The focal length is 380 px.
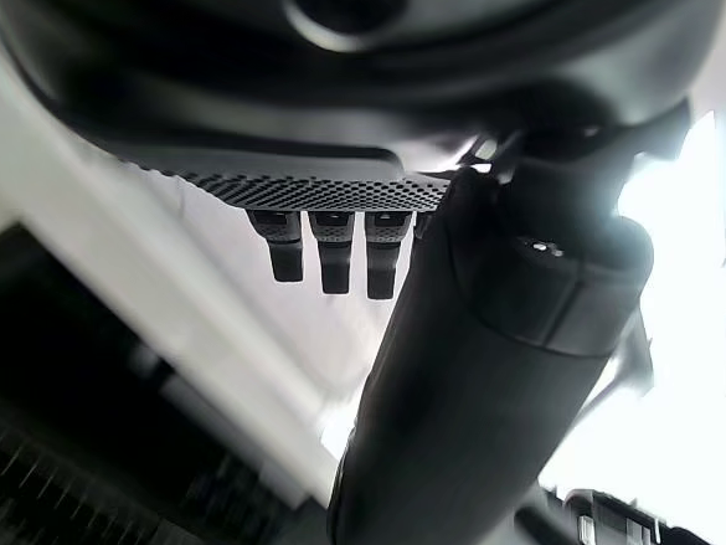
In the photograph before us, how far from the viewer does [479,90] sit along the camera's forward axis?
4.7cm

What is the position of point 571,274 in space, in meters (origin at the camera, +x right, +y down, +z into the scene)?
(0.030, 0.000, 0.054)

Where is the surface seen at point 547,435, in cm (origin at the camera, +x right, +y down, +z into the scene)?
(3.5, 3.1, 6.9)

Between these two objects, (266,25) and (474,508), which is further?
(474,508)

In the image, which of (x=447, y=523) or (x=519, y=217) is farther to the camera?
(x=447, y=523)

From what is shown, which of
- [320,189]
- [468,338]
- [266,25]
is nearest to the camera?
[266,25]

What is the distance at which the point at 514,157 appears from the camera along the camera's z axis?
0.186 ft

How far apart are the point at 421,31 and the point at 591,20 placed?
0.017m

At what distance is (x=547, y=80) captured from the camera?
45 mm

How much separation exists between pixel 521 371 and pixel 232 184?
0.068 meters

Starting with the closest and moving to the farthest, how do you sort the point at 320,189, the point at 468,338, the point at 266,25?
the point at 266,25, the point at 468,338, the point at 320,189

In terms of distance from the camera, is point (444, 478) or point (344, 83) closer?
point (344, 83)

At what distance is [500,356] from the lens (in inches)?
2.42

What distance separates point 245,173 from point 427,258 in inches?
1.38

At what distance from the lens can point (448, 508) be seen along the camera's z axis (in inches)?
3.09

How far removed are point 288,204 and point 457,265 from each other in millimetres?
60

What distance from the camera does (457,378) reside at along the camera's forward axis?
6.6 cm

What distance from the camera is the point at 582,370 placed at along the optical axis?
0.203ft

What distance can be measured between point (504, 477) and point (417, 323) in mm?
36

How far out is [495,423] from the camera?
0.067 m

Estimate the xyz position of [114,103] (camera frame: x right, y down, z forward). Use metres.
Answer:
(-0.031, -0.021, 0.049)

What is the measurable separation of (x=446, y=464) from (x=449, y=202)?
5.1cm

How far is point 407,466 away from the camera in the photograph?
0.255 feet
